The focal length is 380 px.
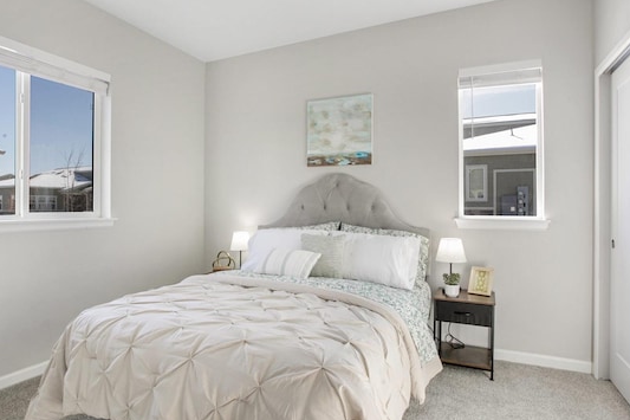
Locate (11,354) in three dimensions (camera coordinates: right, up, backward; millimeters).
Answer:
(-2057, -977, -2433)

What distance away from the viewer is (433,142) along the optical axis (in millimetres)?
3236

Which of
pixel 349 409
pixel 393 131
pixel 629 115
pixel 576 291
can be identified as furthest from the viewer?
pixel 393 131

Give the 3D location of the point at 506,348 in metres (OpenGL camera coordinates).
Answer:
(1.49, -1.08, -3.02)

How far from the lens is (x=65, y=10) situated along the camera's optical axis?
9.00ft

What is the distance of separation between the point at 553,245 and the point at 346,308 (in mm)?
1863

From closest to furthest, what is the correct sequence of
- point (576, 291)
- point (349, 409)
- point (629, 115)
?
1. point (349, 409)
2. point (629, 115)
3. point (576, 291)

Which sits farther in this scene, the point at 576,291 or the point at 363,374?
the point at 576,291

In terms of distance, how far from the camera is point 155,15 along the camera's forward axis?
3.16m

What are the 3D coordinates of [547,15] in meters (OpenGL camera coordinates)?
(1.74, 1.45, -2.93)

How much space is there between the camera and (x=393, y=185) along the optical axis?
336 centimetres

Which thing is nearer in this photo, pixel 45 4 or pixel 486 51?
pixel 45 4

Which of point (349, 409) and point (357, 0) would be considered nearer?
point (349, 409)

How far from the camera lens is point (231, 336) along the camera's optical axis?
1544mm

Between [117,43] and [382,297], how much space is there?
9.84 feet

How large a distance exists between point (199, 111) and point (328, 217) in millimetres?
1928

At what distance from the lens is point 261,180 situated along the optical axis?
12.9 ft

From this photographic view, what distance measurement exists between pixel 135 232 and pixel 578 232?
11.8 feet

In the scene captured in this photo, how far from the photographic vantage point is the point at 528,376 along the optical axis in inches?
107

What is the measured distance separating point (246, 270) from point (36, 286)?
1.50 meters

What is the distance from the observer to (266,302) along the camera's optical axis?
2076 millimetres

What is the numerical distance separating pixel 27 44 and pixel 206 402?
2690 mm

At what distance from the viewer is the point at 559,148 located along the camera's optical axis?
2897mm
